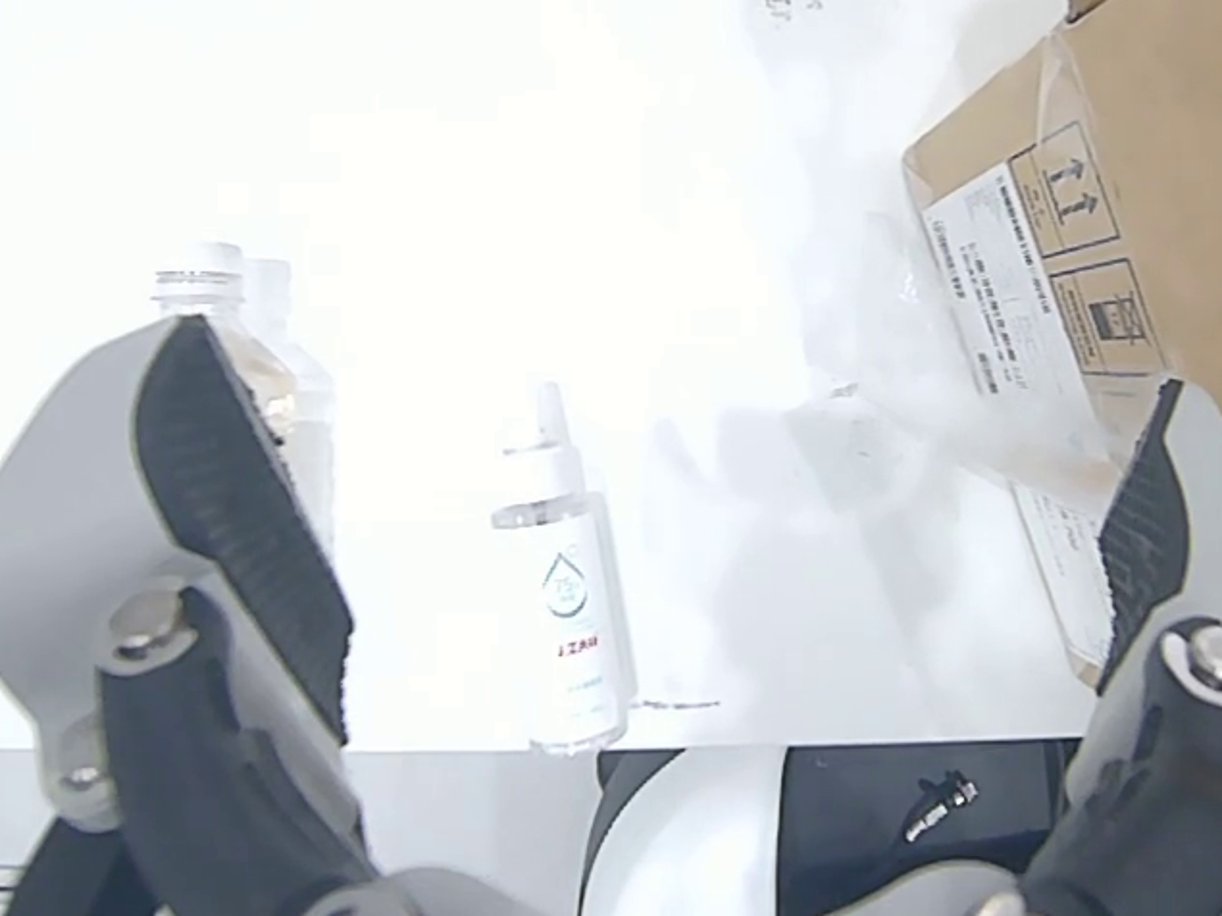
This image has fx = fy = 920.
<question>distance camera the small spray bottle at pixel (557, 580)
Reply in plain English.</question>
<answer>34 centimetres from the camera.</answer>
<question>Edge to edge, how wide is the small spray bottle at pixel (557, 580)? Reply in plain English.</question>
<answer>It's about 4 centimetres across.</answer>
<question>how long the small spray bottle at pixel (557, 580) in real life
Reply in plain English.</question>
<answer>Around 12 centimetres long.</answer>
